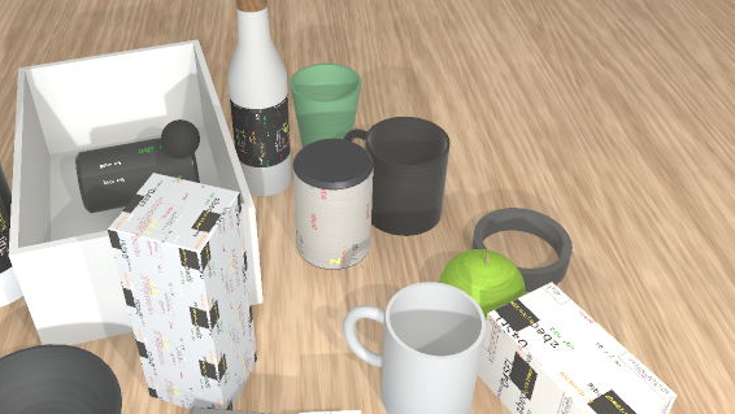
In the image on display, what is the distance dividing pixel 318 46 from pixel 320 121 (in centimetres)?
28.2

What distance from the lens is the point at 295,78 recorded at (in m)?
0.838

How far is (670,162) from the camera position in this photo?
2.897 feet

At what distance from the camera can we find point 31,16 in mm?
1125

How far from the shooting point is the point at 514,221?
2.572ft

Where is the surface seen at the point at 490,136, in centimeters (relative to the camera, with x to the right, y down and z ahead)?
(14.3, -8.4, 91.2)

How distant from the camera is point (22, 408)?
602mm

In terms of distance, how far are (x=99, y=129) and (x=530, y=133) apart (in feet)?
1.675

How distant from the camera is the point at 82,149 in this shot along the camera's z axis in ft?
2.848

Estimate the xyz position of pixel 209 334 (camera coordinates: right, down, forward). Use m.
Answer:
(-0.113, 0.091, 0.540)

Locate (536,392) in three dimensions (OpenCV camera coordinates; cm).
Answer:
(12.4, 13.7, 58.8)

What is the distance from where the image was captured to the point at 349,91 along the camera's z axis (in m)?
0.860

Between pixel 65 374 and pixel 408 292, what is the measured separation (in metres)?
0.290

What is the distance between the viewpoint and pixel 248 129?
0.761 meters

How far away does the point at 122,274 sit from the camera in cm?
52.6
